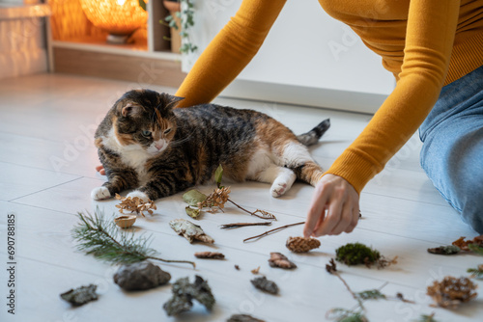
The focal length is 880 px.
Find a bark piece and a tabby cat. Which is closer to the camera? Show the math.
Bark piece: at (140, 276), depth ≈ 121.3 cm
Tabby cat: at (197, 147), depth ≈ 167.3 cm
Compare the depths: 121.3 < 167.3
Answer: bark piece
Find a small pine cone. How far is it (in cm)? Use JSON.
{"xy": [301, 244], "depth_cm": 133.4}
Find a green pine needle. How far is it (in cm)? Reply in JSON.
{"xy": [112, 241], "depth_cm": 134.1}
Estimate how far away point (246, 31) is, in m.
1.65
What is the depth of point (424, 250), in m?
1.36
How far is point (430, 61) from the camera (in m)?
1.29
